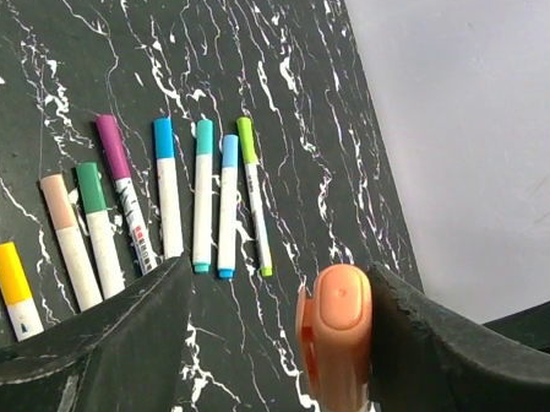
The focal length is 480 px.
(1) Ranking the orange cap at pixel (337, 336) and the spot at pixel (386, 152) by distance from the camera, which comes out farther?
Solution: spot at pixel (386, 152)
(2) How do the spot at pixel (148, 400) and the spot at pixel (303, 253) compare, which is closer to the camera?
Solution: spot at pixel (148, 400)
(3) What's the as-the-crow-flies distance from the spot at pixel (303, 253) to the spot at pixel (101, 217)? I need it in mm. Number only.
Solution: 240
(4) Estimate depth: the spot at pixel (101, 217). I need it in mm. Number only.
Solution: 289
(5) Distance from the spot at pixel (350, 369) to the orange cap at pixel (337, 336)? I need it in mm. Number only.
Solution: 13
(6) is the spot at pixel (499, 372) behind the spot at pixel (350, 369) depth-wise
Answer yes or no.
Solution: no
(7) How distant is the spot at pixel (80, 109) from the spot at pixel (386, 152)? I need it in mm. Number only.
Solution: 525
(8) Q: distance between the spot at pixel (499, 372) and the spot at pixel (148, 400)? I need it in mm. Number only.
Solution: 72
